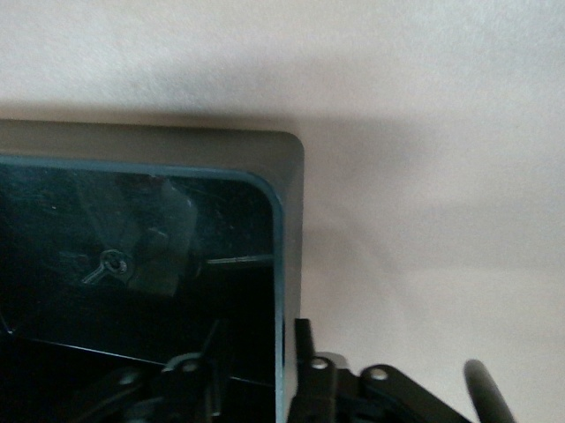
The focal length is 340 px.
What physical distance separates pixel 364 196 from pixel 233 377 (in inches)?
7.76

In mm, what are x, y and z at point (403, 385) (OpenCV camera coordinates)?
(36, 53, 103)

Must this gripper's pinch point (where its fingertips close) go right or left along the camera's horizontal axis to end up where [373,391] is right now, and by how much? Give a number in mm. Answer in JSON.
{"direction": "right", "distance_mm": 38}

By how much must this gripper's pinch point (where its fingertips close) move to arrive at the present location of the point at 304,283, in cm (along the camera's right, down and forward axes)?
(2.5, -0.9, 8.1)

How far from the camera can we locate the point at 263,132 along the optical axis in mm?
195

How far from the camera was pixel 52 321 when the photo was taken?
0.31 meters

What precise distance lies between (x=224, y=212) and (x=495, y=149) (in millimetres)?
162

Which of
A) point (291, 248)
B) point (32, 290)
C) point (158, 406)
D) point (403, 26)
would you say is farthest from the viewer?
point (32, 290)

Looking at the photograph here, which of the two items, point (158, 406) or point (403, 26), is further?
point (403, 26)

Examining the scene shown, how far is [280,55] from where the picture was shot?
7.39 inches

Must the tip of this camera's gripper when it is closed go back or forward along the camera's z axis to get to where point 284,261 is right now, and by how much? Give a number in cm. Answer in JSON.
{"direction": "back", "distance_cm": 4.8}

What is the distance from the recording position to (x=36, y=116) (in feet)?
0.76

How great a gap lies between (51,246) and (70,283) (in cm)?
3.6

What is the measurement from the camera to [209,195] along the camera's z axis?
21.8 cm

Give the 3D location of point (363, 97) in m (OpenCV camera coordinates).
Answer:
(0.043, -0.064, 0.188)

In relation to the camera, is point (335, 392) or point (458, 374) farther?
point (458, 374)

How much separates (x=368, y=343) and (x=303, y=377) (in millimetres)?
163

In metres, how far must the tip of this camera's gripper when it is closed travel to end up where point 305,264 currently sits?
0.08

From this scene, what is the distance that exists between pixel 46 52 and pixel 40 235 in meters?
0.14

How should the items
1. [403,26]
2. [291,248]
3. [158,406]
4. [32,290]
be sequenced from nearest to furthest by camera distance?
[158,406]
[291,248]
[403,26]
[32,290]

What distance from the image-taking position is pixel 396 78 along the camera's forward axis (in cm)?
18.0

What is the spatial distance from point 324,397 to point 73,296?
0.897 ft

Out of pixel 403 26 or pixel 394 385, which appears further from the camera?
pixel 403 26

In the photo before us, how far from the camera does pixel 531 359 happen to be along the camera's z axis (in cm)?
23.3

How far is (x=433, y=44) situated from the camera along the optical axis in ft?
0.56

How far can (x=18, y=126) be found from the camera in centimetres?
19.3

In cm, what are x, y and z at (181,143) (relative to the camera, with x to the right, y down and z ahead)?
(-4.6, -3.1, 15.3)
